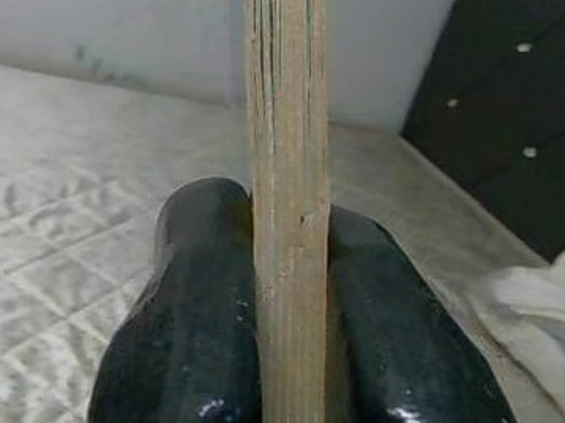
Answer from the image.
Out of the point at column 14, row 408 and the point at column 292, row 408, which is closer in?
the point at column 292, row 408
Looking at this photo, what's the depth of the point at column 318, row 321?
7.2 cm
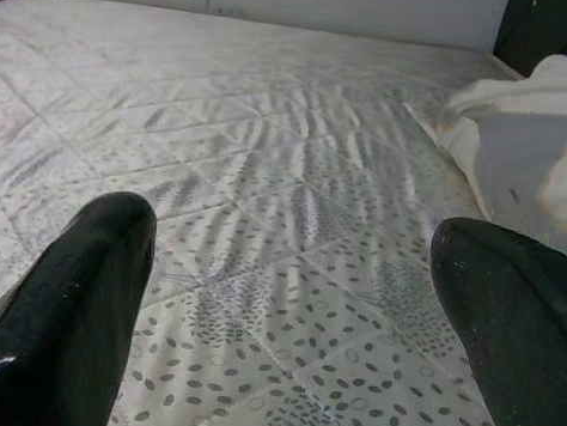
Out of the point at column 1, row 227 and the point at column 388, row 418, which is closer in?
the point at column 388, row 418
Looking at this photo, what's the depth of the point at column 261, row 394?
30.7 cm
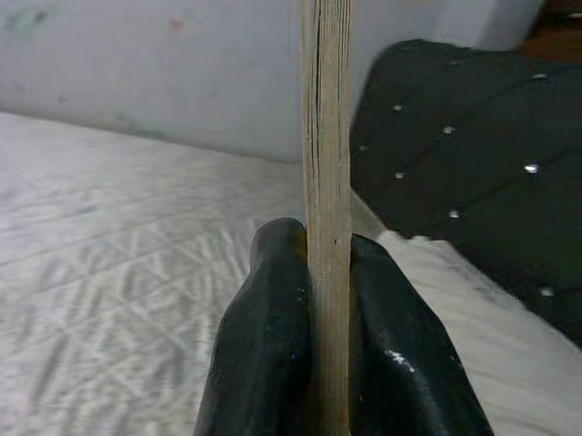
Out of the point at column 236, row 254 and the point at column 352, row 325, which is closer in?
the point at column 352, row 325
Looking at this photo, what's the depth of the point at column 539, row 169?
72.2 cm
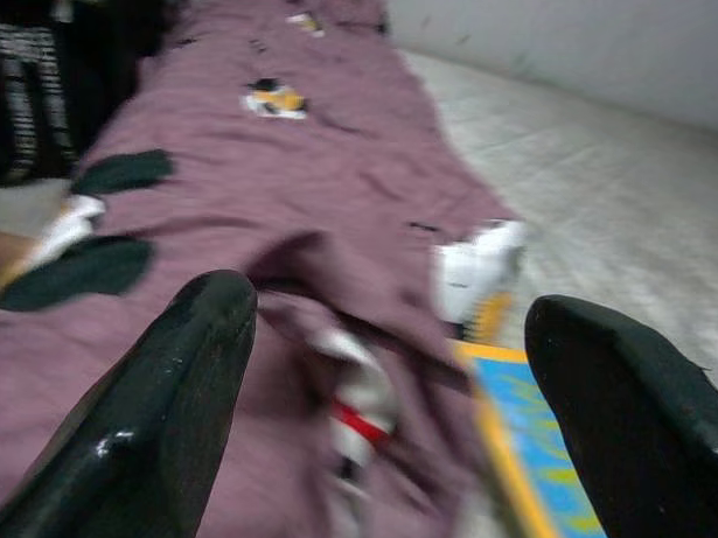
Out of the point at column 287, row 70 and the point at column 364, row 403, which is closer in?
the point at column 364, row 403
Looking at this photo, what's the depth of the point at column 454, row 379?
20.1 cm
